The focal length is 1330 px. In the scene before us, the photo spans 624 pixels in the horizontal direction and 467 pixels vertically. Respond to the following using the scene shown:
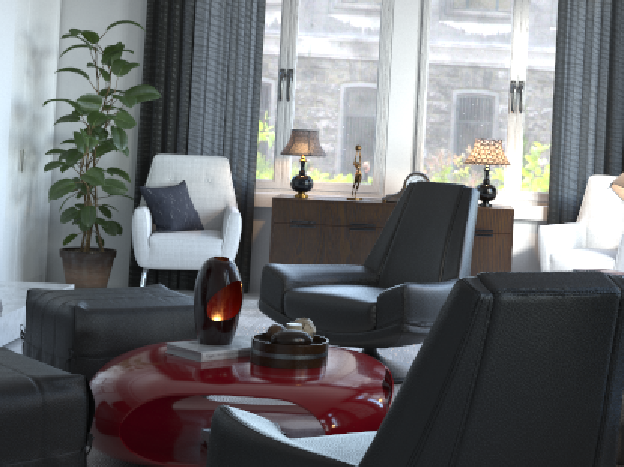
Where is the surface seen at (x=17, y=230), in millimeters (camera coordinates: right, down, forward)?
(-1642, -30, 7821)

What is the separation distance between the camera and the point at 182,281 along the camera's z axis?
27.1ft

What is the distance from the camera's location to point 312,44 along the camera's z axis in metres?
8.20

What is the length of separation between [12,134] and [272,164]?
1.56 metres

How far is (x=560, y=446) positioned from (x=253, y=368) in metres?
1.79

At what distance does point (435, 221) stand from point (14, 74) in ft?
9.29

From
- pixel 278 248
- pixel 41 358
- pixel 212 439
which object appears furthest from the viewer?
pixel 278 248

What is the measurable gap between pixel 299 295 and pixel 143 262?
2089 millimetres

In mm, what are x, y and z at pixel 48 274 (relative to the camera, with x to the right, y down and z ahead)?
(-1581, 233, 8444)

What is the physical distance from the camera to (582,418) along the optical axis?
8.32 feet

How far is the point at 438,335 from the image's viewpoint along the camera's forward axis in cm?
243

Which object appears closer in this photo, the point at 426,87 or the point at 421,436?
the point at 421,436

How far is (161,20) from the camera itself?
8.09m

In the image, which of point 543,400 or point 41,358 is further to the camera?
point 41,358

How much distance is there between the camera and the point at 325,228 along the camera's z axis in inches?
306

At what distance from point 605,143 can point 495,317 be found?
577 cm

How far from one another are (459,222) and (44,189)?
3.32 meters

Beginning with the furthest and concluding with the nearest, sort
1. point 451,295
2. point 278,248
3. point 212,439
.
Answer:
1. point 278,248
2. point 212,439
3. point 451,295

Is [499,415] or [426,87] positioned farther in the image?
[426,87]

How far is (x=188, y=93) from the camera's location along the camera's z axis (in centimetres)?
815

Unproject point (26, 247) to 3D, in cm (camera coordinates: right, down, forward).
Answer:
(-163, 6, 802)

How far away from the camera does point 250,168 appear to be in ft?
26.7

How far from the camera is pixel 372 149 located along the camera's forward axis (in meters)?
8.22
